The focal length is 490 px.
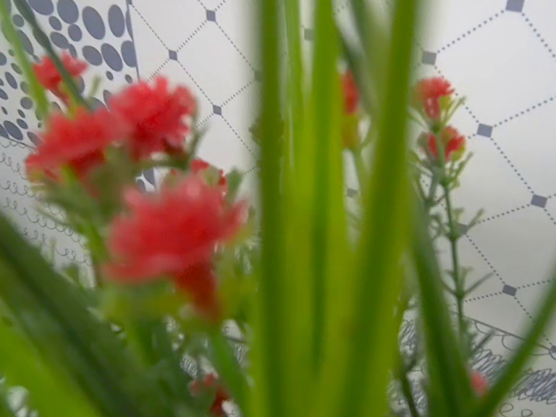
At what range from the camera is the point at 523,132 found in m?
0.23

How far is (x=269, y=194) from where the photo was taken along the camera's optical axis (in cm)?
5.4

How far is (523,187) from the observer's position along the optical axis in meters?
0.24

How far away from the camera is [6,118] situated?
47.1 cm

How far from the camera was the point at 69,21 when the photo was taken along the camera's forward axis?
1.235 feet

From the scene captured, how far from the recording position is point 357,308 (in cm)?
4.9

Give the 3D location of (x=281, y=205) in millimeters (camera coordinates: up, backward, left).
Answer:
(0, -52, -1)

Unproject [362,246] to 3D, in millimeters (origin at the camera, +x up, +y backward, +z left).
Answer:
(-4, -50, -9)

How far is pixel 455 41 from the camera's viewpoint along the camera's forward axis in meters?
0.24

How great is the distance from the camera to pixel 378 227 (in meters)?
0.05

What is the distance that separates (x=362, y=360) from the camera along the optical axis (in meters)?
0.05
